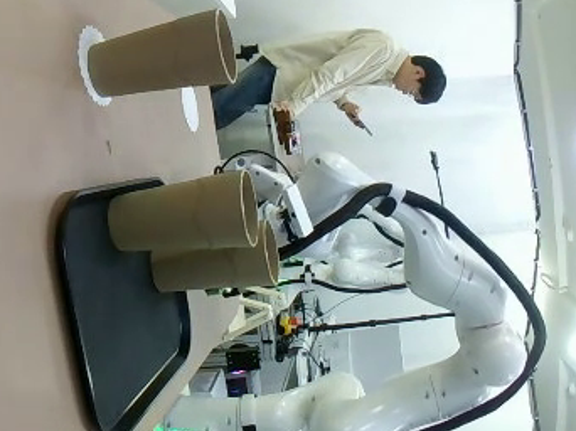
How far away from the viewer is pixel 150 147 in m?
0.84

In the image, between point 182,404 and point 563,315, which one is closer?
point 182,404

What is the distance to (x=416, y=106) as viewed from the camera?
3.36m

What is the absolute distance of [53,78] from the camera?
571mm

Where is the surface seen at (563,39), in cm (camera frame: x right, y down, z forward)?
(179.4, -114.9, 359.8)

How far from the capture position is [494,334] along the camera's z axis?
103.9 centimetres

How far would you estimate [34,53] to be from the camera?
536 mm

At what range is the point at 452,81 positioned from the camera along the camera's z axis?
3324mm

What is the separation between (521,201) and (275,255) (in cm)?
319.5

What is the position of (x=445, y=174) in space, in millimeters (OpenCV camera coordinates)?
(910, -244, 3463)

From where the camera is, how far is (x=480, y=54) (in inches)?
128.59

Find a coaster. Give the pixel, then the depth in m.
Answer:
[88,39], 0.660 m

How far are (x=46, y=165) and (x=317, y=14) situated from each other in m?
2.81

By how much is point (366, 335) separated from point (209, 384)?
787 mm

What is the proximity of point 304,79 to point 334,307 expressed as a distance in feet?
3.92

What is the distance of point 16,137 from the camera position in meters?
0.49

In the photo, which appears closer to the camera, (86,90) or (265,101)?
(86,90)

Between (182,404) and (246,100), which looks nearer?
(182,404)
